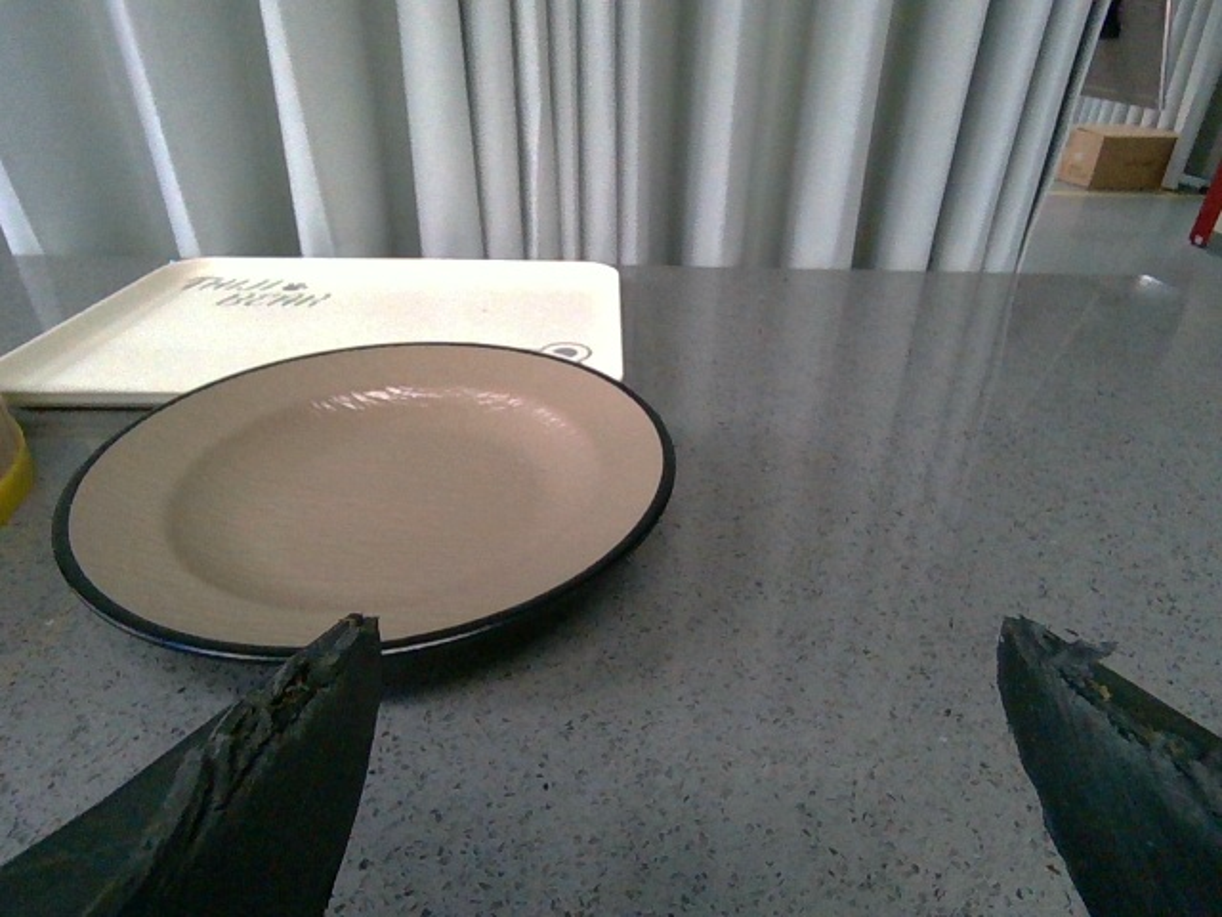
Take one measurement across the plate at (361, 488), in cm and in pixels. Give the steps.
Physical size ≈ 21.2 cm
Edges: (54, 520), (672, 481)
Size in the image = √((672 - 54)² + (520 - 481)²) = 619 px
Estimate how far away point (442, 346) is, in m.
0.39
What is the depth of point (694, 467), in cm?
39.2
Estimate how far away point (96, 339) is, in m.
0.53
